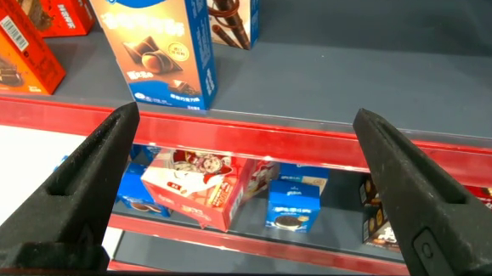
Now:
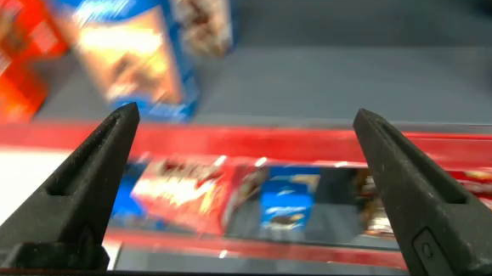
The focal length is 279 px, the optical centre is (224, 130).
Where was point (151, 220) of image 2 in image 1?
[156, 208]
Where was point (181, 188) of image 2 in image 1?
[189, 181]
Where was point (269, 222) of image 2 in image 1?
[273, 221]
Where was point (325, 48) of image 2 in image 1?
[348, 50]
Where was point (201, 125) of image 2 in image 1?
[216, 118]
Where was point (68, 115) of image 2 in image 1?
[84, 98]
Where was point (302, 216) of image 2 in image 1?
[307, 218]
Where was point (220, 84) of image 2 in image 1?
[238, 78]
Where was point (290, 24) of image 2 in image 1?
[314, 22]
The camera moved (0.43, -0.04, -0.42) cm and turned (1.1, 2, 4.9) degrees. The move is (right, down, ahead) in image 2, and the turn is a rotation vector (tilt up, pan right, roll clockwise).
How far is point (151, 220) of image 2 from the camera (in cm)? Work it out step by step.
Match in image 1: (156, 208)
Lens distortion: small
Corrected for the turn = (156, 208) rotated by (-1.1, -2, -4.9) degrees = (152, 221)
Parallax in x = 152 - 151 = 1 px, too small to triangulate
Depth by eye: about 63.5 cm
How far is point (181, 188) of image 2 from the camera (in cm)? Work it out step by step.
Match in image 1: (189, 181)
Lens distortion: small
Corrected for the turn = (189, 181) rotated by (-1.1, -2, -4.9) degrees = (184, 190)
Parallax in x = 184 - 181 = 3 px, too small to triangulate
Depth by eye: about 44.1 cm
